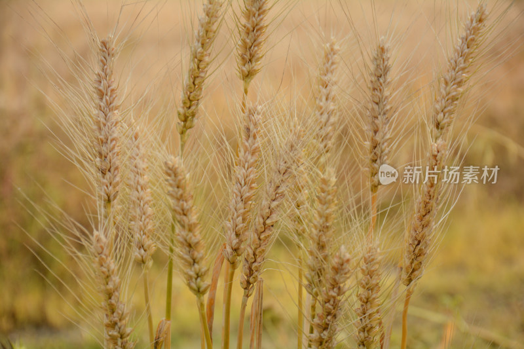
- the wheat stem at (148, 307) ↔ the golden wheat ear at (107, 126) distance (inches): 3.7
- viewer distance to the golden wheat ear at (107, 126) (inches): 13.1
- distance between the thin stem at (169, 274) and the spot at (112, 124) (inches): 3.2
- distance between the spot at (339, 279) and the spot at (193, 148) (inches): 4.4
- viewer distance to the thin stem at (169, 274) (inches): 13.2
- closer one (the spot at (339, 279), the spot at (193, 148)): spot at (339, 279)
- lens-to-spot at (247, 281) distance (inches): 12.9
